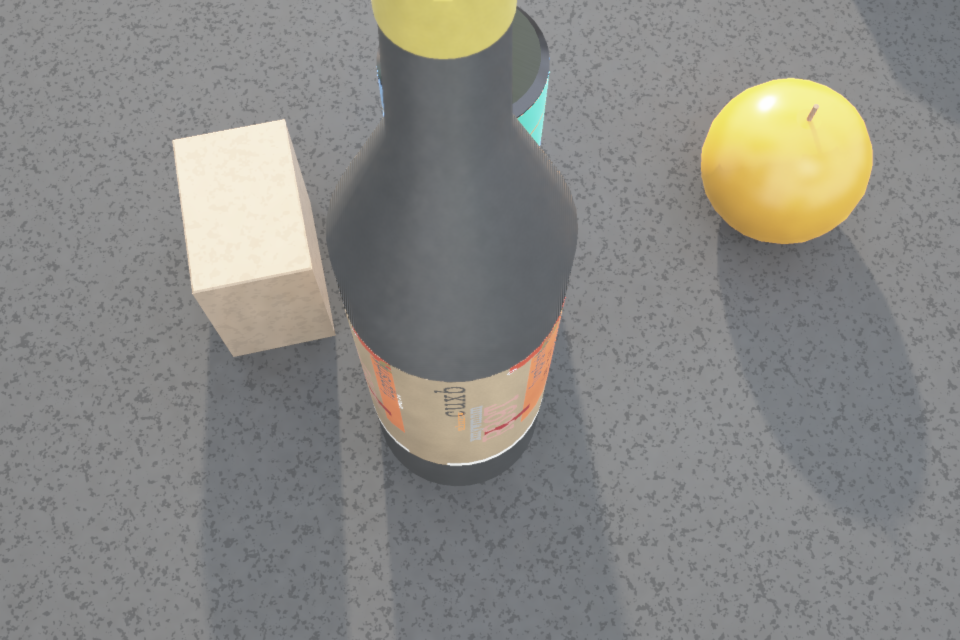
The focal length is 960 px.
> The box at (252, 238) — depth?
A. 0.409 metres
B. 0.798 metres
A
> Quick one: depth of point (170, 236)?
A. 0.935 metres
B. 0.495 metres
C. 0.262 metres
B
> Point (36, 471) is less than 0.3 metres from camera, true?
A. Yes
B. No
B
